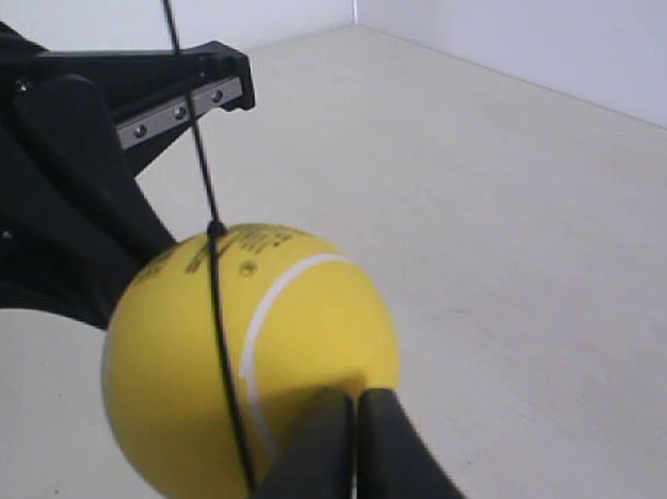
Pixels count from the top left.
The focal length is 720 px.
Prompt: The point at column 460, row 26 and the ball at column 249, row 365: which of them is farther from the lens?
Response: the point at column 460, row 26

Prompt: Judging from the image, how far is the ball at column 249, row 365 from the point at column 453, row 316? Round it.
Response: 34 centimeters

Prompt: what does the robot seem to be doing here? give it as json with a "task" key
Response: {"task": "handling a yellow ball with a black gripper"}

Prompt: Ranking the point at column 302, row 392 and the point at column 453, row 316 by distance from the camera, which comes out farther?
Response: the point at column 453, row 316

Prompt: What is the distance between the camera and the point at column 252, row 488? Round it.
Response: 11 centimeters

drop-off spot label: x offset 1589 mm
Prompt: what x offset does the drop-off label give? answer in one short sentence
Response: the drop-off label gives an x offset of 1589 mm.

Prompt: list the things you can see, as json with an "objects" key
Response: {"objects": ["yellow ball with a white stripe", "black gripper parts", "thin black cord", "pale flat surface"]}

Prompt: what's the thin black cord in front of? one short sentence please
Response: the thin black cord is in front of the yellow ball.

